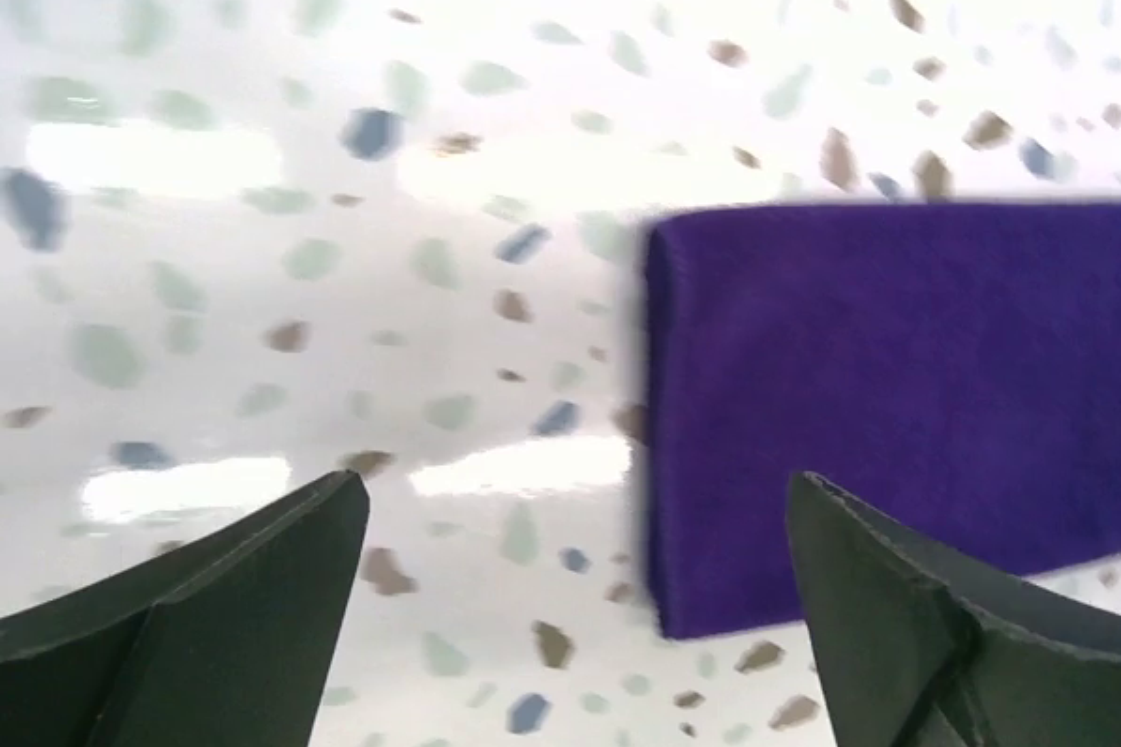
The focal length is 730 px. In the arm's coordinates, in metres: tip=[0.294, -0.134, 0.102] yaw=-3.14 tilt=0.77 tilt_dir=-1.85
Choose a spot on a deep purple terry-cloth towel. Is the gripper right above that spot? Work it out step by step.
Deep purple terry-cloth towel: at (979, 365)
Where the gripper would land: (508, 411)
Gap right in the image ≈ 0.175 m
Gap up in the image ≈ 0.013 m
Image right, in the arm's axes = (cos(yaw), sin(yaw)) = (cos(-3.14), sin(-3.14)) = (-1.000, -0.002)
Image up, in the arm's axes = (-sin(yaw), cos(yaw)) = (0.002, -1.000)
Move = gap right × image right + gap up × image up = 0.175 × (-1.000, -0.002) + 0.013 × (0.002, -1.000) = (-0.175, -0.013) m
New position = tip + move = (0.294, -0.134) + (-0.175, -0.013) = (0.119, -0.147) m
Distance to move = √((-0.175)² + (-0.013)²) = 0.175 m
Lined up (within 0.02 m)? 0.175 ≥ 0.02, so no
